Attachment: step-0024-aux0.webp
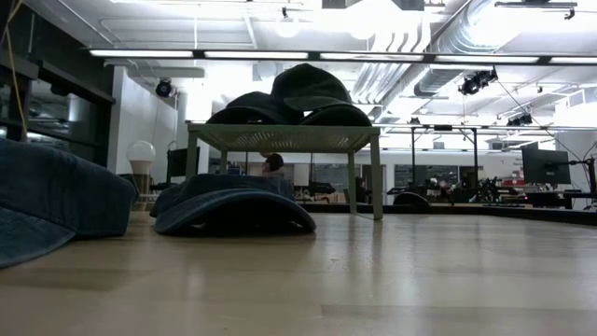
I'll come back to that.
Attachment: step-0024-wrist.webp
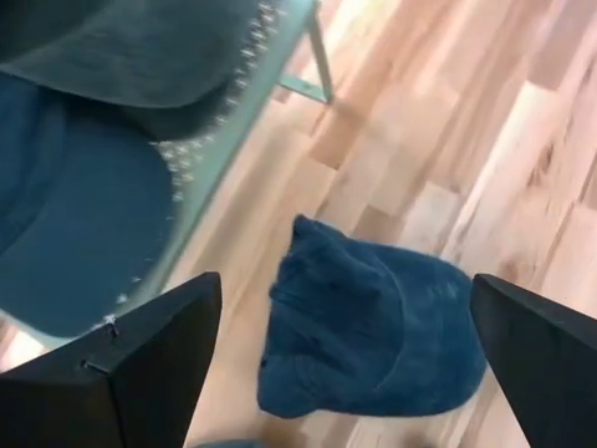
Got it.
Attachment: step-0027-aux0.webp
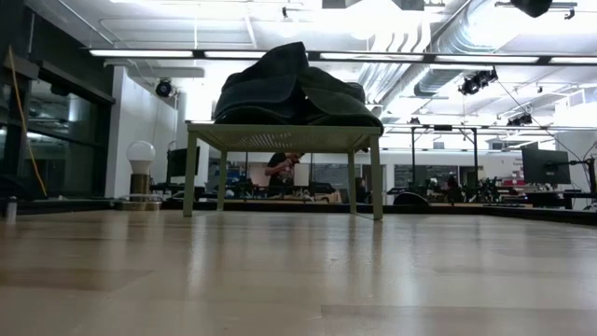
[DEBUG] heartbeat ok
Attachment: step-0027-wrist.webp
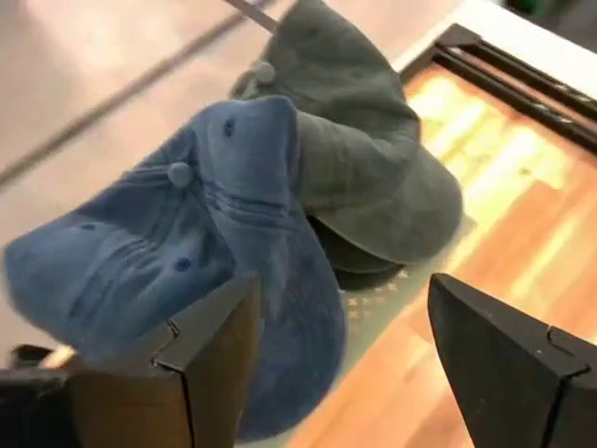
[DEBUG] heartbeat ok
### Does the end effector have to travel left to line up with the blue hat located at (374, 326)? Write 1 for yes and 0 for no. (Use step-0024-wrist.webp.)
0

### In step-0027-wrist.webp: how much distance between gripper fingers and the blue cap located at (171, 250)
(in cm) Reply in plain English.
It's 16.7 centimeters.

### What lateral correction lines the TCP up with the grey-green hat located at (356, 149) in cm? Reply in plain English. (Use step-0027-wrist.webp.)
Should be 2.1 centimeters right.

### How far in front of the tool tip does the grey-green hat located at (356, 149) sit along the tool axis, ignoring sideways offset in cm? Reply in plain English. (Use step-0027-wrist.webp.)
Roughly 17.3 centimeters.

